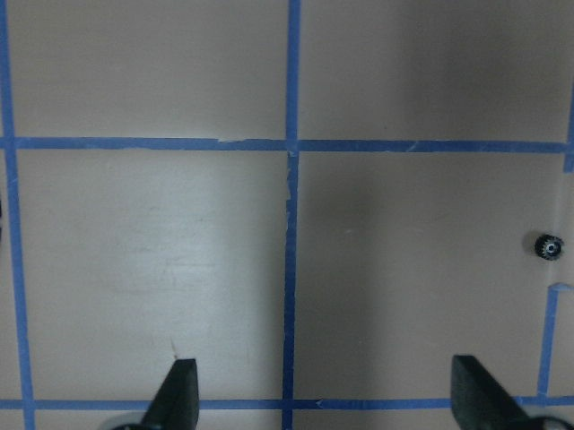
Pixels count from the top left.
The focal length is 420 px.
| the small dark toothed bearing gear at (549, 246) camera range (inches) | 14.6 |
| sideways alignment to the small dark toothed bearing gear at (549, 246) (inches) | right: 8.6 |
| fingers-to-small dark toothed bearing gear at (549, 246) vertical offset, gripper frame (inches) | up: 0.3 |
